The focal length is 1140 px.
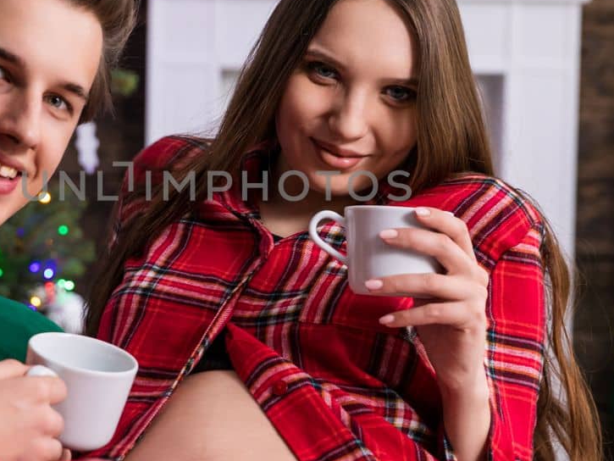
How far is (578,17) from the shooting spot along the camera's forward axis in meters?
3.88

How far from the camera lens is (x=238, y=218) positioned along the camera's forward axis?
158 centimetres

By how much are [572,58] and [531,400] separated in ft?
8.71

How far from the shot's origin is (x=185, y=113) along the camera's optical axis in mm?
3804

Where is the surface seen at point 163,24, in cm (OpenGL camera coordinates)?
(-48, 68, -375)

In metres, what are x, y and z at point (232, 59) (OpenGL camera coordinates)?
(-0.25, 0.57, -3.79)

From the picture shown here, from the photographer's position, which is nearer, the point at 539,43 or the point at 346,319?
the point at 346,319

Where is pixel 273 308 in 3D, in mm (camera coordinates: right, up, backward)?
(-45, -101, -1501)

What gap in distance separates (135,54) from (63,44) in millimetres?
2747

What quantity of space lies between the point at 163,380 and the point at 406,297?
0.35 meters

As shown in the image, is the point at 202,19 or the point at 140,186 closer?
the point at 140,186

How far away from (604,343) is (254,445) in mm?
3066

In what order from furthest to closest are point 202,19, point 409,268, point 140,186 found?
point 202,19, point 140,186, point 409,268

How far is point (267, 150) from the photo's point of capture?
1.68 meters

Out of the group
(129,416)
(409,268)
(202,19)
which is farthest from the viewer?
(202,19)

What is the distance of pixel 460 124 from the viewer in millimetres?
1531

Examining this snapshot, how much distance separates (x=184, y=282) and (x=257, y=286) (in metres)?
0.10

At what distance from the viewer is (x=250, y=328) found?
1.51 m

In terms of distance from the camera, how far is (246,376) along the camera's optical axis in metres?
1.44

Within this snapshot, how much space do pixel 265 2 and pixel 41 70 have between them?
266 centimetres

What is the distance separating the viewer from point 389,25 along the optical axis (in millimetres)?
1492

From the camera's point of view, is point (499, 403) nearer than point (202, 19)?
Yes

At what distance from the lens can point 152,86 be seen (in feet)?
12.3
